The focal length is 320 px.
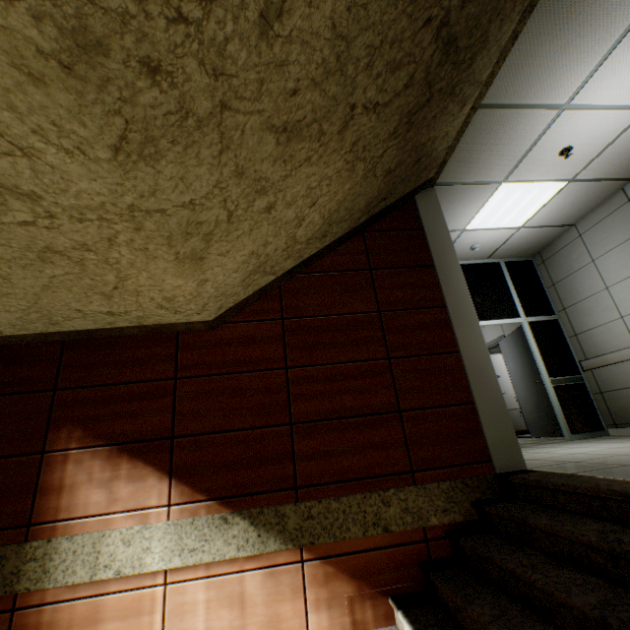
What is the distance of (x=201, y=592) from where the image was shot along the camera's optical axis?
7.52ft

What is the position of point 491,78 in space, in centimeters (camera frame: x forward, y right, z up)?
(277, 155, 208)

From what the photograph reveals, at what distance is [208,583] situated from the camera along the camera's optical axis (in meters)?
2.31

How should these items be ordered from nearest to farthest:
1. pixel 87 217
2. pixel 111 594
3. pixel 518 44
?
pixel 87 217
pixel 111 594
pixel 518 44

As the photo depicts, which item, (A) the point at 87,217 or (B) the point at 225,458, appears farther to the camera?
(B) the point at 225,458

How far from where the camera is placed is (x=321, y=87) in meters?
1.65

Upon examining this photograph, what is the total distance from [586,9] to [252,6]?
2.94 metres

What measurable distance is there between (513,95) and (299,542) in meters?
4.41

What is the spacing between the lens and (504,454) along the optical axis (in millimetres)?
2805

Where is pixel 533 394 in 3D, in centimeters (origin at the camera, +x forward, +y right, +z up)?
(603, 417, -152)

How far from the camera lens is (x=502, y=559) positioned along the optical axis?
190 centimetres

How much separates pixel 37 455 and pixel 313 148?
3.16 meters

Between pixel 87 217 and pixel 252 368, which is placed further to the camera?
pixel 252 368

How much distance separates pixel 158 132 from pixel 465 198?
13.7 ft

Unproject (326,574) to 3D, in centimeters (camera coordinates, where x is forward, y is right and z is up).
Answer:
(239, 9, -197)

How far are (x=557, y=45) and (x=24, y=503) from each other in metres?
5.67

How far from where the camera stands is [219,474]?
8.48ft

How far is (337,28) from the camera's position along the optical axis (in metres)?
1.45

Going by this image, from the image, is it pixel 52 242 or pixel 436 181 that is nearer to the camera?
pixel 52 242

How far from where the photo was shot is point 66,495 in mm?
2447

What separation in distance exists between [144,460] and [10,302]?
1512 millimetres

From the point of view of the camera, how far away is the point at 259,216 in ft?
7.06

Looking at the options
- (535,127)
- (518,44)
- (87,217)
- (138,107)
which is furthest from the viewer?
(535,127)
